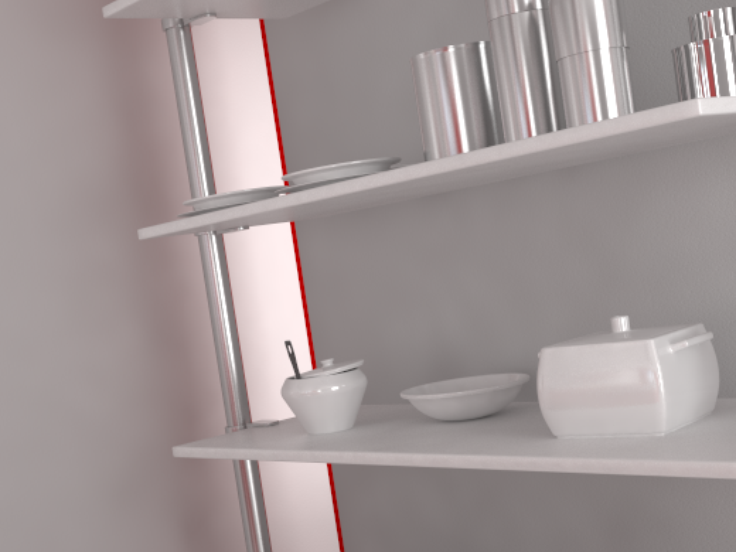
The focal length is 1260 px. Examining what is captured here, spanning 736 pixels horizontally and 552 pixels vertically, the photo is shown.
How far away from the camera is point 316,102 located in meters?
3.24

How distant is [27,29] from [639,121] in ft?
6.56

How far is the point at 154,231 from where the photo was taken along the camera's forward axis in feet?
9.23

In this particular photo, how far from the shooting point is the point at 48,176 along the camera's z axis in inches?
131

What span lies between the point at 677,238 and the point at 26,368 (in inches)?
66.2

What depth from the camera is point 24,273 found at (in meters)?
3.24

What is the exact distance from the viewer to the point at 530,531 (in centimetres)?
287

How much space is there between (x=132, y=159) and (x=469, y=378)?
1263 millimetres

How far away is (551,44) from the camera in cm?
217

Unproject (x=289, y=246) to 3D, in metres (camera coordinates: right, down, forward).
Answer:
(-0.24, -0.09, 3.84)

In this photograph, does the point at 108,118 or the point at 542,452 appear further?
the point at 108,118

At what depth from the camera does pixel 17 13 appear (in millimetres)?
3301

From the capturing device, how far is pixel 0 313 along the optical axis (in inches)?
125

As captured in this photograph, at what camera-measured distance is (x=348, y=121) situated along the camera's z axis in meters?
3.16

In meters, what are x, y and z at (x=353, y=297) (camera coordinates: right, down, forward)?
(-0.04, 0.06, 3.22)

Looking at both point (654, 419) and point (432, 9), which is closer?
point (654, 419)

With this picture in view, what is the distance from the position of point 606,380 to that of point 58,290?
66.9 inches

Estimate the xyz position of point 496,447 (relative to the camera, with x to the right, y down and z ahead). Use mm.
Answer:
(224, 302, 2208)

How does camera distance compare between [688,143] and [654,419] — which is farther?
[688,143]

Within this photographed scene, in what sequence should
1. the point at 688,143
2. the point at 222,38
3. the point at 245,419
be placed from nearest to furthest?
the point at 688,143, the point at 245,419, the point at 222,38

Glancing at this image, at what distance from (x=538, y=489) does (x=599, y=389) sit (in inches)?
29.9

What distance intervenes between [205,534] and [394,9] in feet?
5.11

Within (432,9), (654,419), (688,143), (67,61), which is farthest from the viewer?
(67,61)
